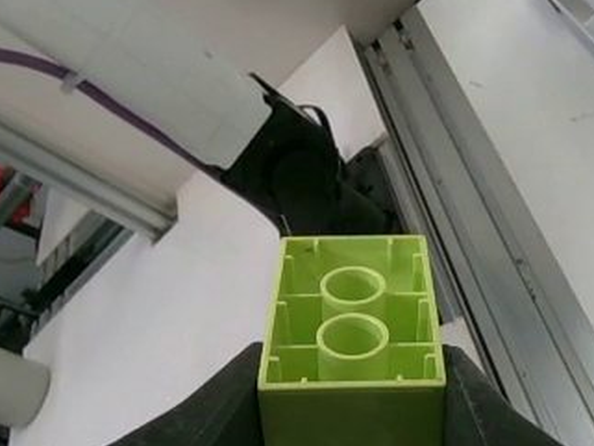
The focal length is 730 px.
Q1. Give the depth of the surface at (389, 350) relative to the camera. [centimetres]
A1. Around 12.8 centimetres

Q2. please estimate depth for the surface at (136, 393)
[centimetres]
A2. Around 71.7 centimetres

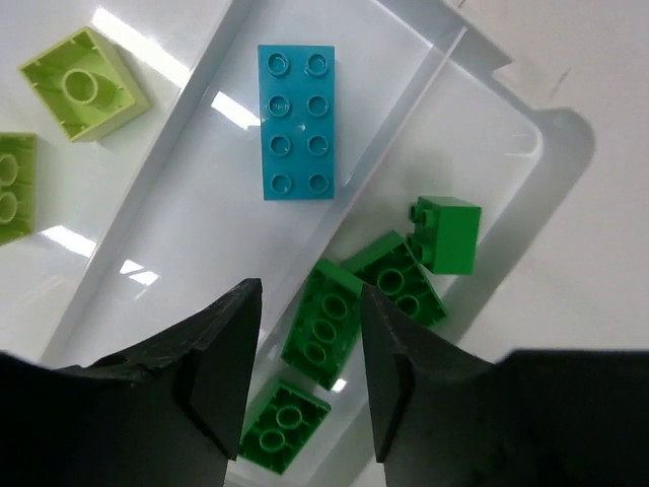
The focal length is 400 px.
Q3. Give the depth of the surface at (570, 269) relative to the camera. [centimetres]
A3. Around 22.5 centimetres

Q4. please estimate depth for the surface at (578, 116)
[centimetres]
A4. Around 16.7 centimetres

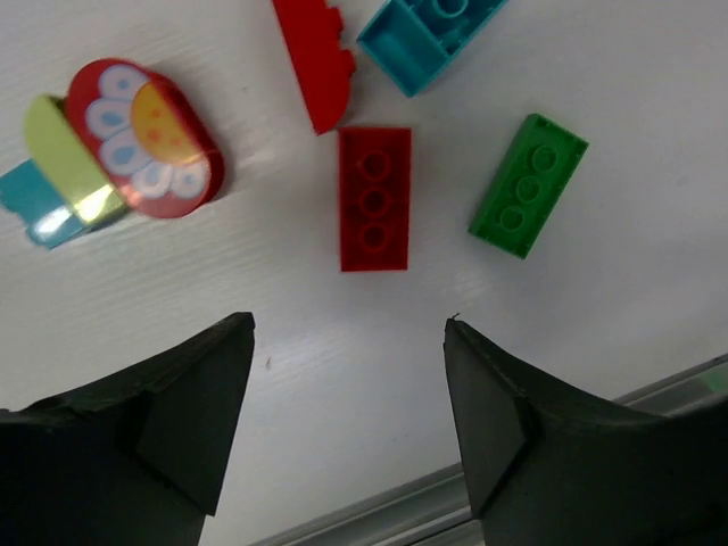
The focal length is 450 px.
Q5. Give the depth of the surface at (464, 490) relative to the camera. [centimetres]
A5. Around 28.9 centimetres

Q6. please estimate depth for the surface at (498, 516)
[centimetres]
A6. Around 8.9 centimetres

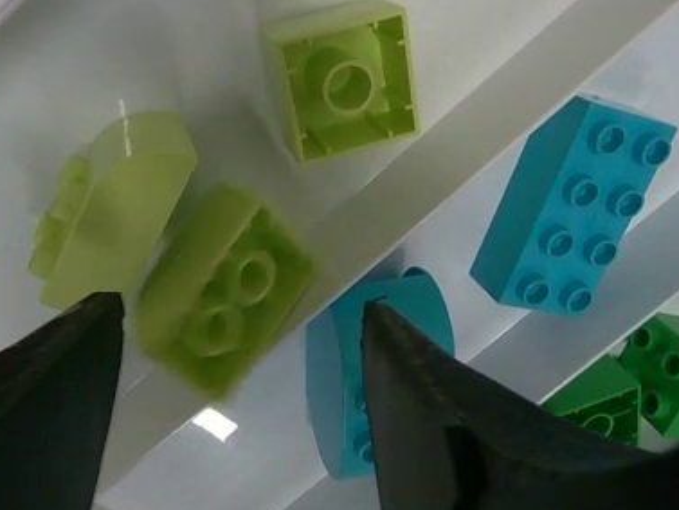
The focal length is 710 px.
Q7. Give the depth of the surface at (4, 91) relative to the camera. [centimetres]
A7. Around 16.5 centimetres

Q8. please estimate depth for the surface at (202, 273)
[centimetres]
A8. Around 16.8 centimetres

